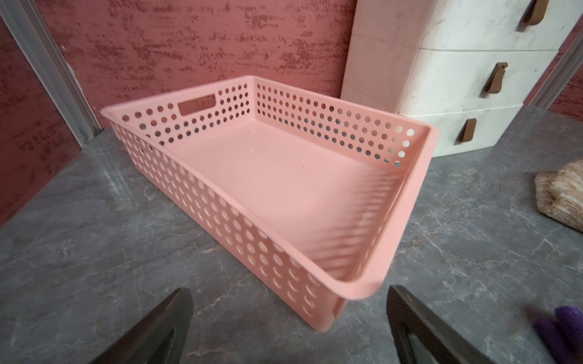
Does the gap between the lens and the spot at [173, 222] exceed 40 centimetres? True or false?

False

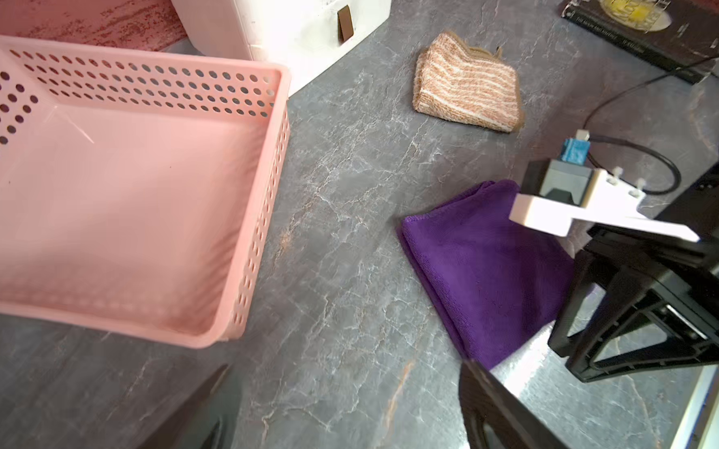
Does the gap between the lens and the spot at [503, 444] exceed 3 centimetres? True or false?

True

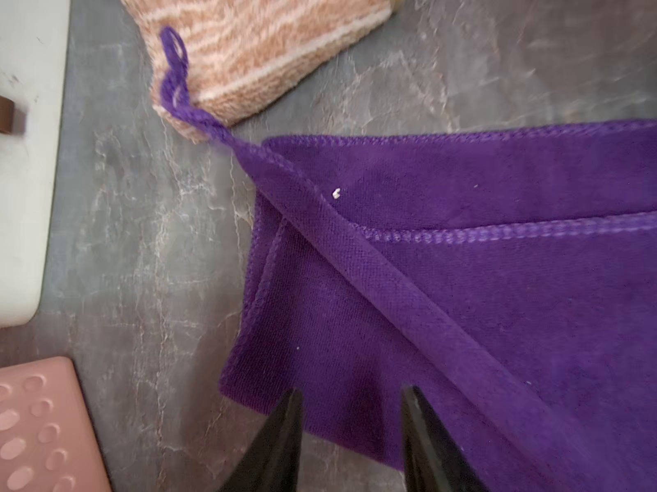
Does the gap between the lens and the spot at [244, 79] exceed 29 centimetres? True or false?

False

